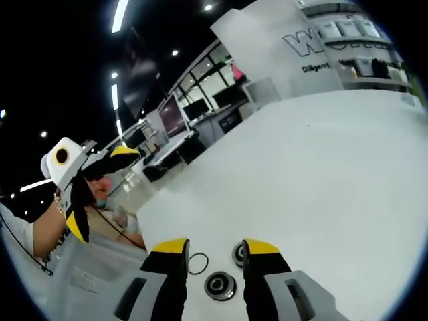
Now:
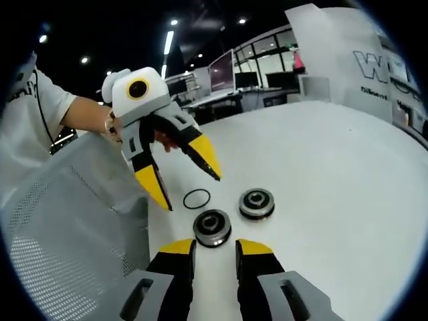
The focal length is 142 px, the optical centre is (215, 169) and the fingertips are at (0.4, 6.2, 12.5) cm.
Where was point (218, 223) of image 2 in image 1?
[223, 283]
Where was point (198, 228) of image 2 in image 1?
[210, 291]
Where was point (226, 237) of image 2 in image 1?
[234, 290]
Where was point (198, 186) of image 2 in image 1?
[194, 251]
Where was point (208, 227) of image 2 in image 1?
[216, 288]
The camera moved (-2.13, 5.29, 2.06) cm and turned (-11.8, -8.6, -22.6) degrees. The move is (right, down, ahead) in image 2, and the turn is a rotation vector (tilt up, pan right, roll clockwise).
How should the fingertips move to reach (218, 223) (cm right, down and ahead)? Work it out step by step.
In image 1: (223, 283)
Lens distortion: too large to triangulate
Depth ~ 14.2 cm
Right of the camera ~ 0.3 cm
Down from the camera ~ 5.8 cm
Offset = (right, down, depth) - fingertips = (0.3, 5.8, 14.2) - (0.4, 6.2, 12.5) = (-0.1, -0.4, 1.7) cm
If I closed now, would that point be between the fingertips? no
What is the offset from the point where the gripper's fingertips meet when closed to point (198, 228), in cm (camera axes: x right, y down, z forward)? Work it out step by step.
In image 1: (210, 291)
Lens distortion: too large to triangulate
Depth ~ 14.2 cm
Right of the camera ~ -1.8 cm
Down from the camera ~ 6.3 cm
Offset = (right, down, depth) - fingertips = (-1.8, 6.3, 14.2) - (0.4, 6.2, 12.5) = (-2.2, 0.1, 1.7) cm
If I closed now, would that point be between the fingertips? no
